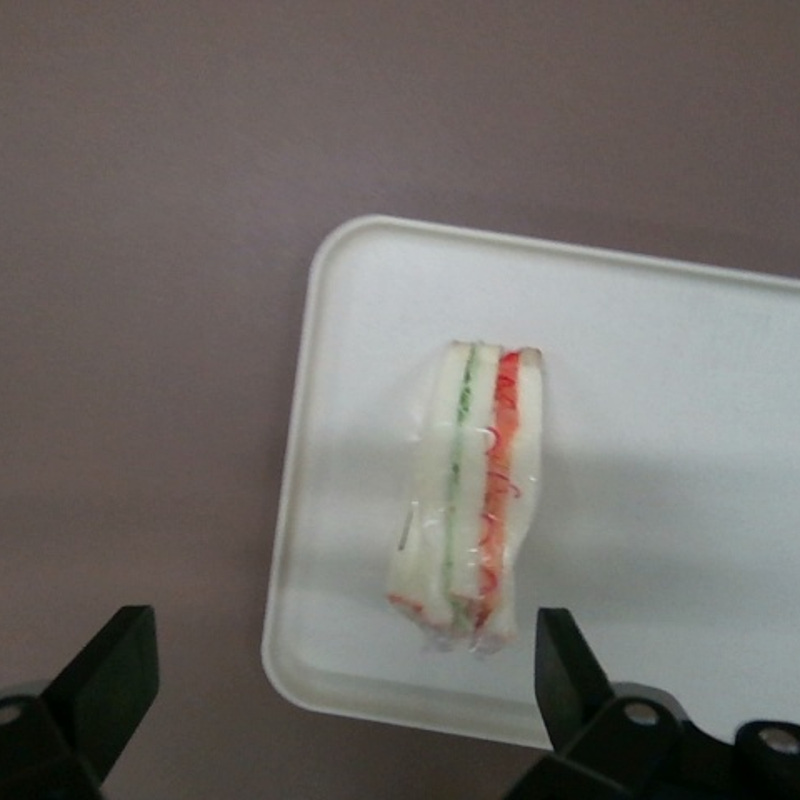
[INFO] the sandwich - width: 5.8 centimeters
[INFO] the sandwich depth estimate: 28.4 centimeters
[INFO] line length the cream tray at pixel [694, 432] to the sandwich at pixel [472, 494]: 13.1 centimeters
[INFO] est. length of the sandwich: 14.4 centimeters
